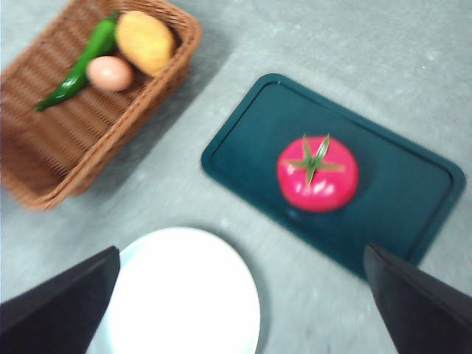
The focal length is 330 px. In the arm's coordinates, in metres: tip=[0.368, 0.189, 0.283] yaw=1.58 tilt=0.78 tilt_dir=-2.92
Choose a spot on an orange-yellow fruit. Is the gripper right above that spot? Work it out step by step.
Orange-yellow fruit: at (144, 40)
Where the gripper would land: (287, 292)
Error right in the picture ≈ -0.148 m
Error up in the picture ≈ 0.273 m
Picture right, in the arm's axes = (cos(yaw), sin(yaw)) = (cos(1.58), sin(1.58)) = (-0.009, 1.000)
Picture up, in the arm's axes = (-sin(yaw), cos(yaw)) = (-1.000, -0.009)
Move = error right * picture right + error up * picture up = -0.148 * (-0.009, 1.000) + 0.273 * (-1.000, -0.009) = (-0.272, -0.150) m
New position = tip + move = (0.368, 0.189) + (-0.272, -0.150) = (0.096, 0.039) m
Length of the move = sqrt((-0.272)^2 + (-0.150)^2) = 0.311 m
Lined up (within 0.02 m)? 0.311 >= 0.02, so no
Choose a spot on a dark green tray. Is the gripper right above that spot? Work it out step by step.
Dark green tray: at (402, 203)
Where the gripper would land: (287, 292)
Error right in the picture ≈ 0.127 m
Error up in the picture ≈ 0.091 m
Picture right, in the arm's axes = (cos(yaw), sin(yaw)) = (cos(1.58), sin(1.58)) = (-0.009, 1.000)
Picture up, in the arm's axes = (-sin(yaw), cos(yaw)) = (-1.000, -0.009)
Move = error right * picture right + error up * picture up = 0.127 * (-0.009, 1.000) + 0.091 * (-1.000, -0.009) = (-0.092, 0.126) m
New position = tip + move = (0.368, 0.189) + (-0.092, 0.126) = (0.276, 0.315) m
Length of the move = sqrt((-0.092)^2 + 0.126^2) = 0.156 m
Lined up (within 0.02 m)? 0.156 >= 0.02, so no
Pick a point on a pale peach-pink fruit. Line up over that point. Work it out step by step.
Pale peach-pink fruit: at (109, 72)
Where the gripper would land: (287, 292)
Error right in the picture ≈ -0.201 m
Error up in the picture ≈ 0.251 m
Picture right, in the arm's axes = (cos(yaw), sin(yaw)) = (cos(1.58), sin(1.58)) = (-0.009, 1.000)
Picture up, in the arm's axes = (-sin(yaw), cos(yaw)) = (-1.000, -0.009)
Move = error right * picture right + error up * picture up = -0.201 * (-0.009, 1.000) + 0.251 * (-1.000, -0.009) = (-0.249, -0.203) m
New position = tip + move = (0.368, 0.189) + (-0.249, -0.203) = (0.119, -0.014) m
Length of the move = sqrt((-0.249)^2 + (-0.203)^2) = 0.321 m
Lined up already (within 0.02 m)? 0.321 >= 0.02, so no
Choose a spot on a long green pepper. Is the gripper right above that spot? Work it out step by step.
Long green pepper: at (82, 62)
Where the gripper would land: (287, 292)
Error right in the picture ≈ -0.245 m
Error up in the picture ≈ 0.276 m
Picture right, in the arm's axes = (cos(yaw), sin(yaw)) = (cos(1.58), sin(1.58)) = (-0.009, 1.000)
Picture up, in the arm's axes = (-sin(yaw), cos(yaw)) = (-1.000, -0.009)
Move = error right * picture right + error up * picture up = -0.245 * (-0.009, 1.000) + 0.276 * (-1.000, -0.009) = (-0.274, -0.247) m
New position = tip + move = (0.368, 0.189) + (-0.274, -0.247) = (0.094, -0.058) m
Length of the move = sqrt((-0.274)^2 + (-0.247)^2) = 0.369 m
Lined up (within 0.02 m)? 0.369 >= 0.02, so no
